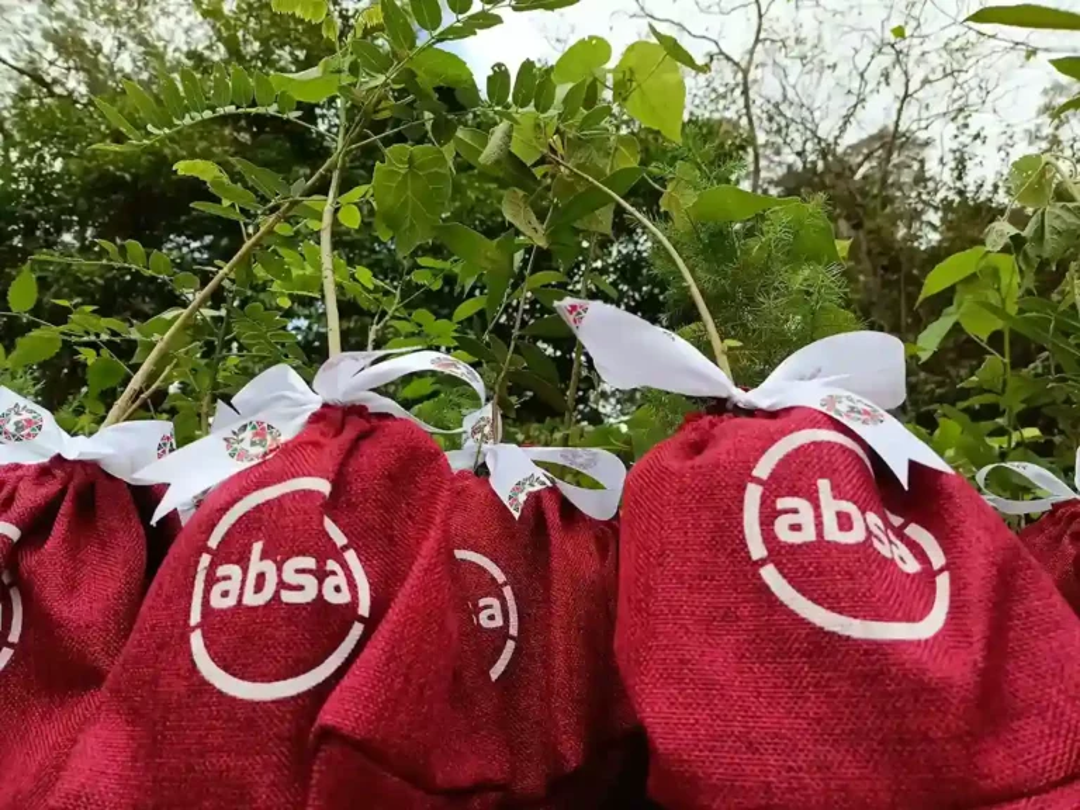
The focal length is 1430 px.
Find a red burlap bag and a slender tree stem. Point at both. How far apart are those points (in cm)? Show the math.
Red burlap bag: pixel (491, 661), depth ≈ 74.6 cm
Slender tree stem: pixel (204, 298), depth ≈ 87.1 cm
Difference in the image plane ≈ 26.7 cm
Depth difference = 87.1 - 74.6 = 12.5 cm
Straight-line distance = sqrt(difference in the image plane^2 + depth difference^2) = sqrt(26.7^2 + 12.5^2) = 29.5 cm
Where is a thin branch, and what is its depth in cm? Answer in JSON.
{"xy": [328, 245], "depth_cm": 81.8}
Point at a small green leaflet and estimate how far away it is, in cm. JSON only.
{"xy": [733, 204], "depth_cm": 86.8}
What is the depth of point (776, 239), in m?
0.943
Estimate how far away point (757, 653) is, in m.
0.659
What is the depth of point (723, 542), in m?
0.680
